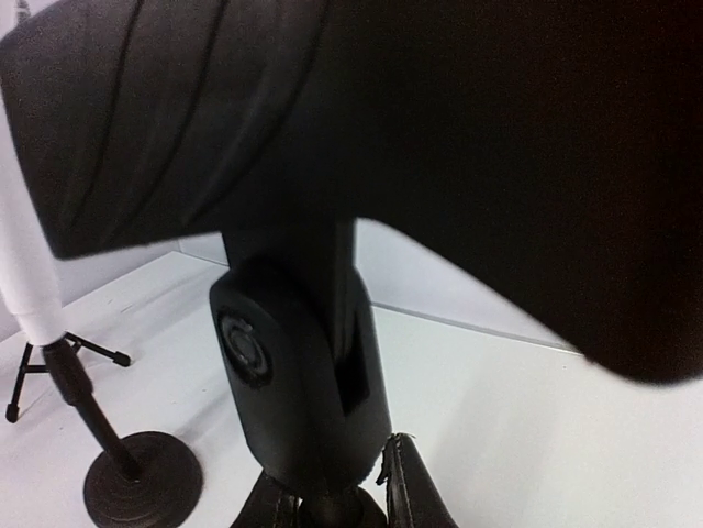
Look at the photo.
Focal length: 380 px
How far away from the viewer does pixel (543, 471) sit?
Around 22.9 centimetres
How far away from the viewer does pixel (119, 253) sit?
Around 67.3 centimetres
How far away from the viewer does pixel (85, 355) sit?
Around 42.4 centimetres
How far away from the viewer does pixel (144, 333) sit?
Around 47.0 centimetres
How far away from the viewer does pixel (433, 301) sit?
Around 46.0 centimetres
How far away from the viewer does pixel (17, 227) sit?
Around 12.4 centimetres
